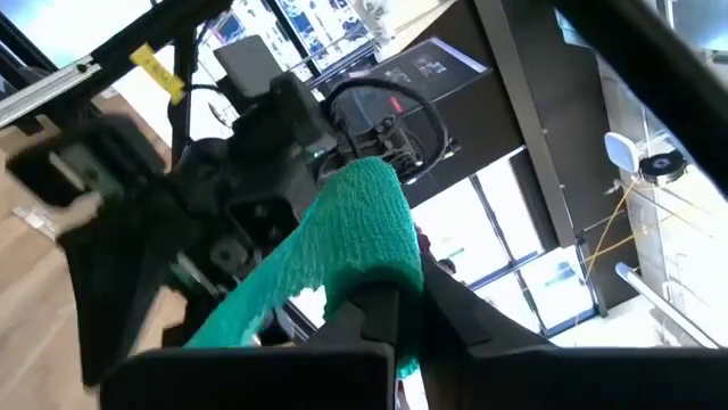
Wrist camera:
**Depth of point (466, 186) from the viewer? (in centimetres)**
390.3 centimetres

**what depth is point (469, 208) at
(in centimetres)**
402.8 centimetres

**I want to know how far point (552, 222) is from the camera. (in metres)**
4.080 metres

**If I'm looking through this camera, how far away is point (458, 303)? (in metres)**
0.074 metres

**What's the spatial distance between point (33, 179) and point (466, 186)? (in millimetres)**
3924 millimetres

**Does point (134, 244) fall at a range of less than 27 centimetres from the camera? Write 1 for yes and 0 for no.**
1

